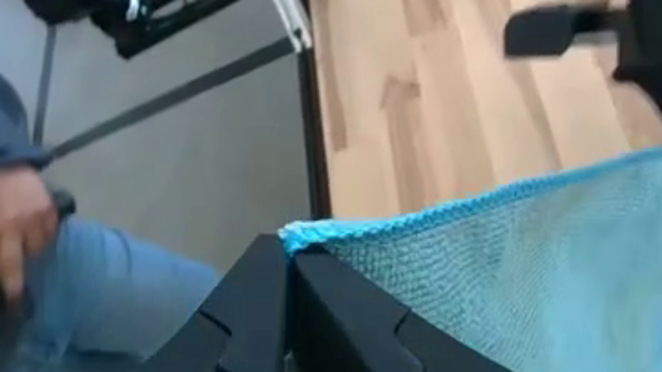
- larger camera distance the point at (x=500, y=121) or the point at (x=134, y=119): the point at (x=134, y=119)
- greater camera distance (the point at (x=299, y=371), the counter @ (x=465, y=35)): the counter @ (x=465, y=35)
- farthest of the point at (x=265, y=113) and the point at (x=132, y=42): the point at (x=265, y=113)
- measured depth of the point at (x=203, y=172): 5.7 ft
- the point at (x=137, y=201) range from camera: 6.0 ft
